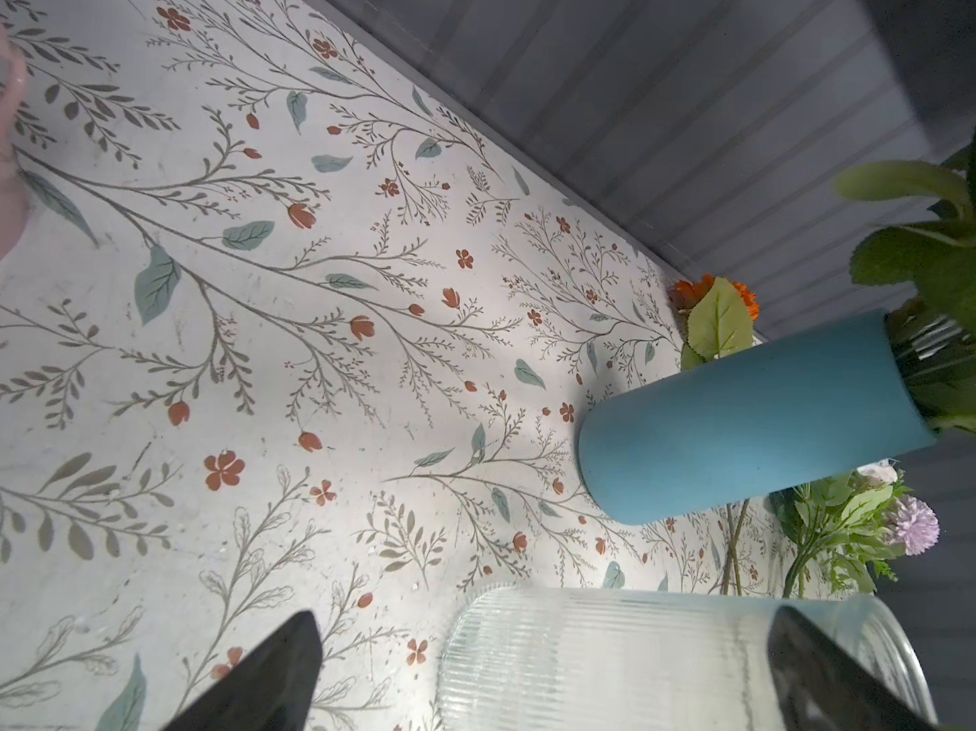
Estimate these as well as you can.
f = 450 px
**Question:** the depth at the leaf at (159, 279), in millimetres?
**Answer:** 220 millimetres

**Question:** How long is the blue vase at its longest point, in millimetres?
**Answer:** 205 millimetres

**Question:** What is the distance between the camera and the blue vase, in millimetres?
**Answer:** 246 millimetres

